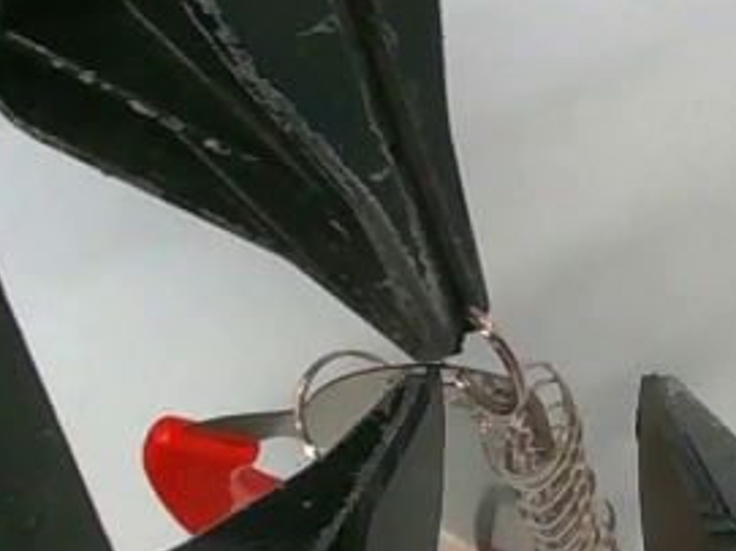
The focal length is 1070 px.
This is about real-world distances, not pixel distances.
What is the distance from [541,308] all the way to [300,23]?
243 mm

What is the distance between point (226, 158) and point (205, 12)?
0.05 m

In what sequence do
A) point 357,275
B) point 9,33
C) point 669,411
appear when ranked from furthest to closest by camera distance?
point 357,275 → point 9,33 → point 669,411

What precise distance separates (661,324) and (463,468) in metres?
0.09

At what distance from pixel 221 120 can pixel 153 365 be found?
0.21 metres

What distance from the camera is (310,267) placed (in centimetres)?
18.0

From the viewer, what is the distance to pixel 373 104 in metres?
0.15

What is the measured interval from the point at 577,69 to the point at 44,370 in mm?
219

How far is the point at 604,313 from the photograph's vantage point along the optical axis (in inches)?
14.04

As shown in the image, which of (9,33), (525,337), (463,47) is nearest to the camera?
(9,33)

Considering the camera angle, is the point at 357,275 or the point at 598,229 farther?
the point at 598,229

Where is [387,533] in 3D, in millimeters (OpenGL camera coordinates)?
(2, -24, -100)

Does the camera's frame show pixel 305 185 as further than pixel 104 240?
No

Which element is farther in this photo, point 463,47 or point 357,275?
point 463,47

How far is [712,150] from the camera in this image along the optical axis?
384 mm

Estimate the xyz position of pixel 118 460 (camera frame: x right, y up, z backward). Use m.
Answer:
(-0.076, -0.058, -0.348)

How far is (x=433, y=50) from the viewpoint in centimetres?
14.9

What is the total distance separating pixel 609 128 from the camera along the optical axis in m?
0.39

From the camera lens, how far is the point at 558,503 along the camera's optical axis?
0.23m

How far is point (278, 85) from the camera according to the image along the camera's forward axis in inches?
5.20

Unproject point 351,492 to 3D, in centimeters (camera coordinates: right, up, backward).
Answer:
(-0.1, -2.0, -10.2)

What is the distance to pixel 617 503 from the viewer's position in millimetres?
325

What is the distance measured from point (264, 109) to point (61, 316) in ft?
0.79
